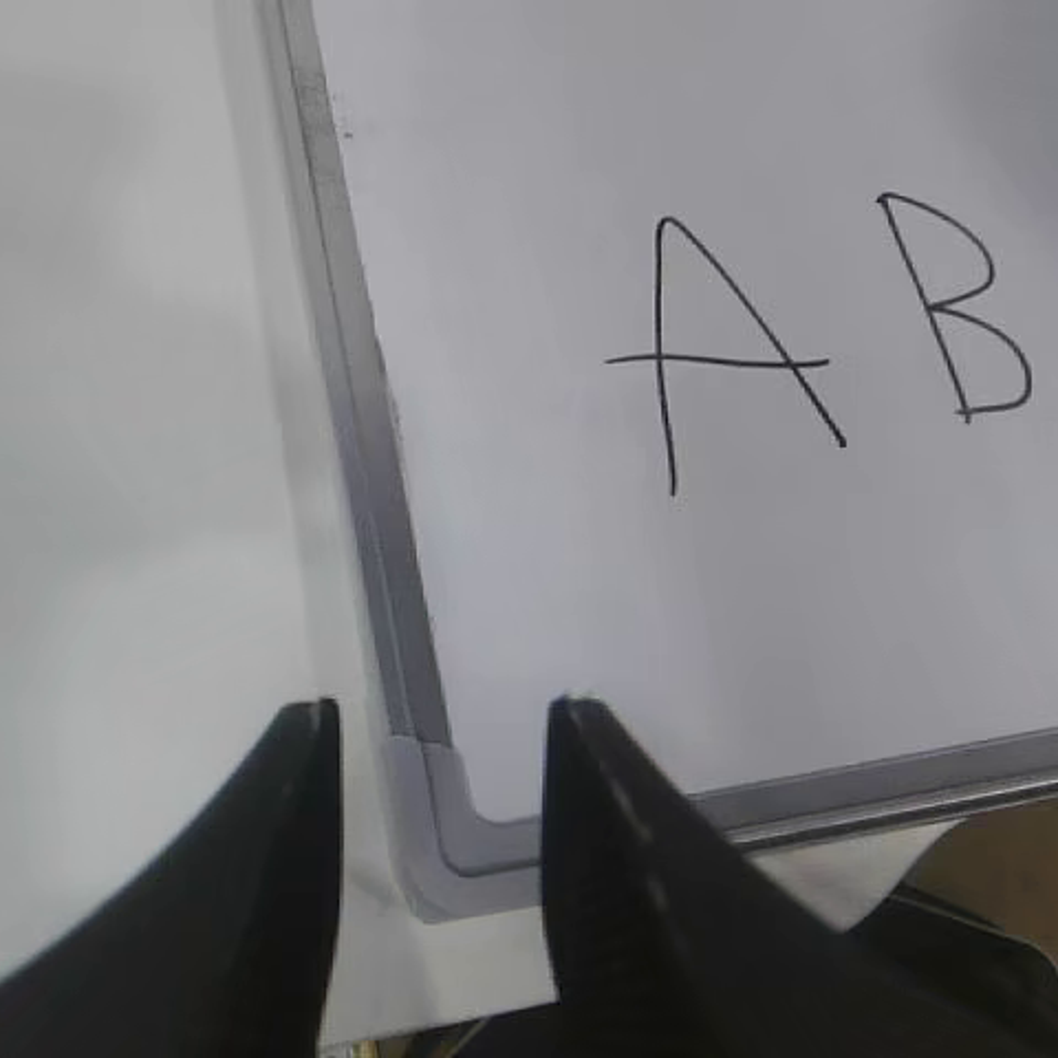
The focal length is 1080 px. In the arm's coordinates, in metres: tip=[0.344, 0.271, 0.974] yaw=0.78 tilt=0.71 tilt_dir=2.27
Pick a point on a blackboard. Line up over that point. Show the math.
Blackboard: pixel (378, 477)
Going straight down, the gripper lands at: (383, 849)
Gap right in the picture ≈ -0.004 m
Gap up in the picture ≈ 0.104 m
Picture right, in the arm's axes = (cos(yaw), sin(yaw)) = (cos(0.78), sin(0.78)) = (0.711, 0.703)
Picture up, in the arm's axes = (-sin(yaw), cos(yaw)) = (-0.703, 0.711)
Move = gap right · picture right + gap up · picture up = -0.004 · (0.711, 0.703) + 0.104 · (-0.703, 0.711) = (-0.076, 0.071) m
Goal = tip + move = (0.344, 0.271) + (-0.076, 0.071) = (0.268, 0.342) m
Length of the move = √((-0.076)² + 0.071²) = 0.104 m
Lined up already (within 0.02 m)? 0.104 ≥ 0.02, so no
